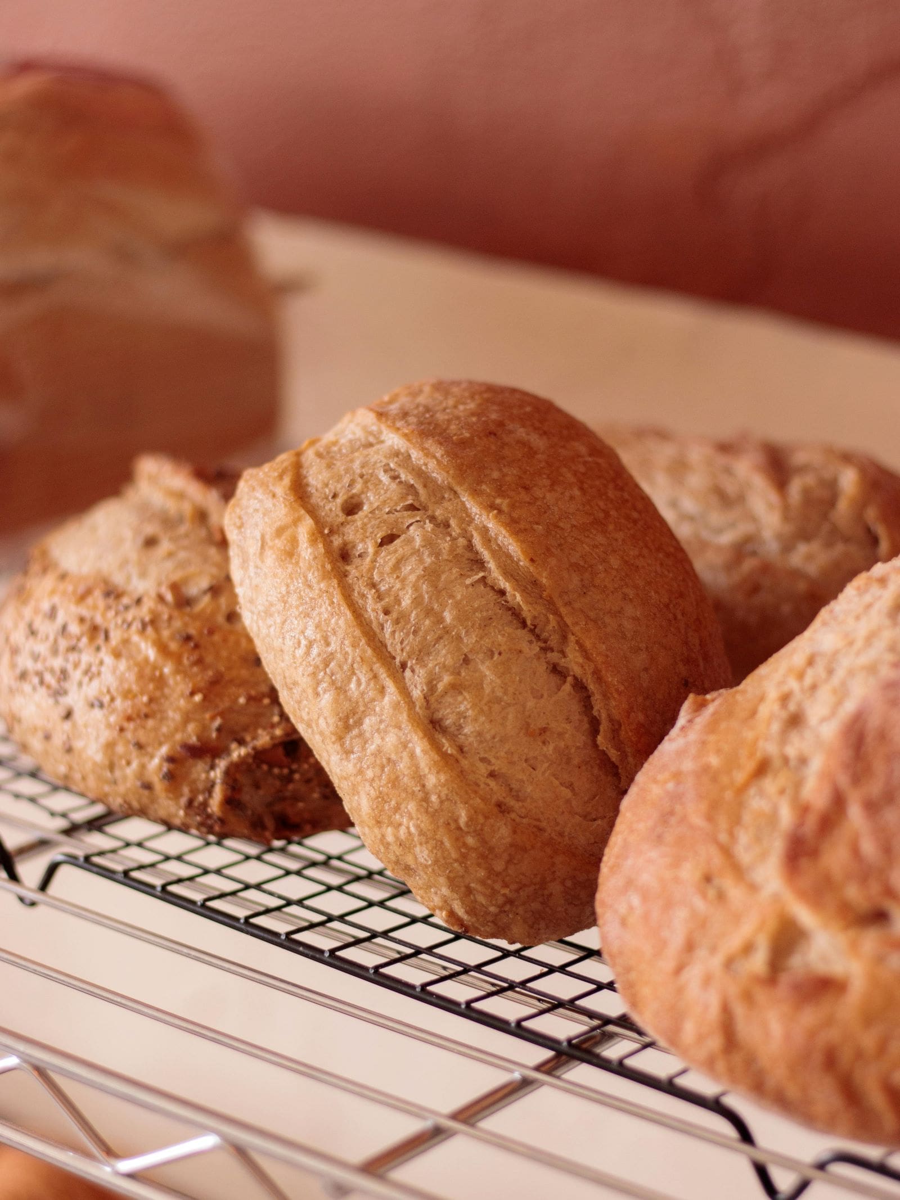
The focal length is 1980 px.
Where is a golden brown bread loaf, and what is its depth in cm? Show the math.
Location: (472, 641)
Edge pixels: (390, 396), (572, 929)
Size in pixels = sqrt((572 - 390)**2 + (929 - 396)**2) = 563 px
Actual size ~ 15.0 cm
Depth = focal length * actual size / size in pixels = 1980 * 15.0 / 563 = 52.8 cm
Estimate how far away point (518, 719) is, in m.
0.515
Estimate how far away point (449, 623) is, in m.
0.521
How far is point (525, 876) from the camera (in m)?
0.523
